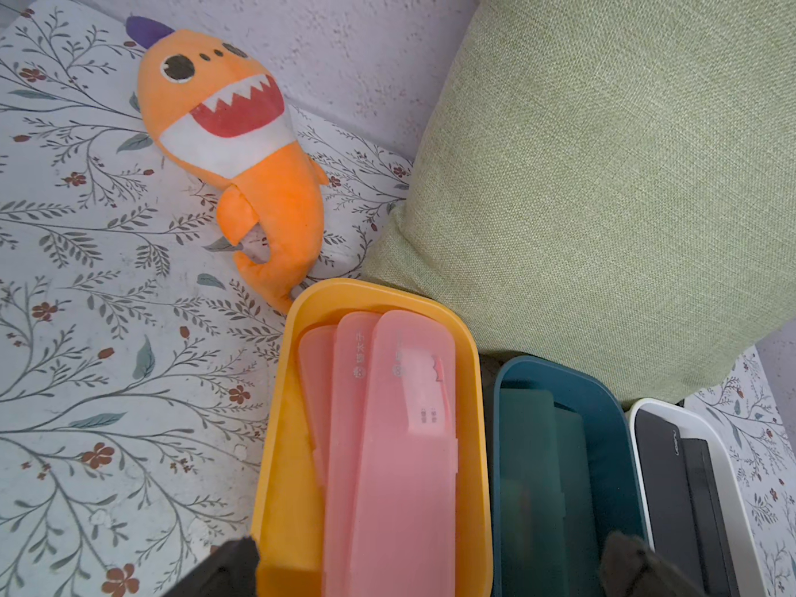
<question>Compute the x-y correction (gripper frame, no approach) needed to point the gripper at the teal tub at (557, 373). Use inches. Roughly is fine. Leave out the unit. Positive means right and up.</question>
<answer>4, -4</answer>
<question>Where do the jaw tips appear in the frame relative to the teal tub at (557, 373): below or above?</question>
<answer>below</answer>
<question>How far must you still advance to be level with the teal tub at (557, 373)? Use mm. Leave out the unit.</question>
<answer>264</answer>
